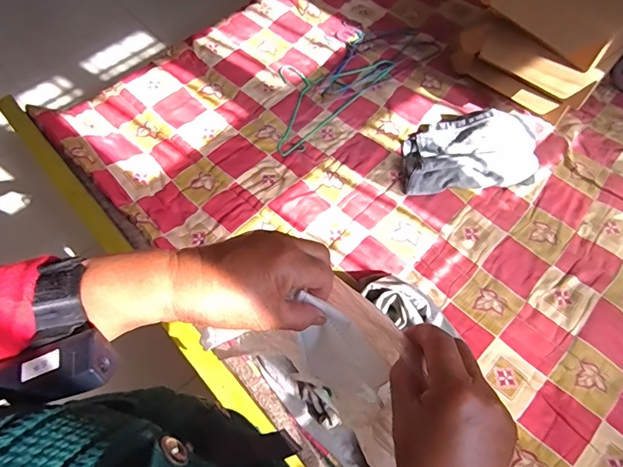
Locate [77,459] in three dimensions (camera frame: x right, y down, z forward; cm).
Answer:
(-12.4, 12.0, 23.0)

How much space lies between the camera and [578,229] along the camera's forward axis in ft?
2.820

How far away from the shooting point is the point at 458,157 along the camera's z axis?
2.902 feet

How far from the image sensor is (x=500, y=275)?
824 millimetres

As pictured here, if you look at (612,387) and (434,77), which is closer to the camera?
(612,387)

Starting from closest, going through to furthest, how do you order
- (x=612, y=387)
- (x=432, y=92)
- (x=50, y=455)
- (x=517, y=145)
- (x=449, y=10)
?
1. (x=50, y=455)
2. (x=612, y=387)
3. (x=517, y=145)
4. (x=432, y=92)
5. (x=449, y=10)

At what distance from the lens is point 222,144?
3.259 feet

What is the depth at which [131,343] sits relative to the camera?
0.714 metres

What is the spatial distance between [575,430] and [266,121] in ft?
2.837

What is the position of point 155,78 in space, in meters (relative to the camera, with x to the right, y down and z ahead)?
(-0.383, -0.382, 1.068)

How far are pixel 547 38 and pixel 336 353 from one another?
0.829 metres

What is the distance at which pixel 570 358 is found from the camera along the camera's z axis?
0.742m

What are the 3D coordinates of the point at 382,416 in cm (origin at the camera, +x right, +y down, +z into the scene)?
(5.3, 13.7, 31.8)

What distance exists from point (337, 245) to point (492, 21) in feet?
1.953

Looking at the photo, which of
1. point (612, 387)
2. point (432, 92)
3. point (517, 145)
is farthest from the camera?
point (432, 92)

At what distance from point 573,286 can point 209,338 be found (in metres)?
0.744

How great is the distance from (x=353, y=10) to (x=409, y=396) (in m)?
1.169

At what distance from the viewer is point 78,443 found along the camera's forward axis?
0.242 meters

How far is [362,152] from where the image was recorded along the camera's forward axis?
38.66 inches

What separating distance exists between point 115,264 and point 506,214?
80.5cm

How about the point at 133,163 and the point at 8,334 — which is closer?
the point at 8,334

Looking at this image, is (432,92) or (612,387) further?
(432,92)

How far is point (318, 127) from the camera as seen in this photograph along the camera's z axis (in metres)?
1.016
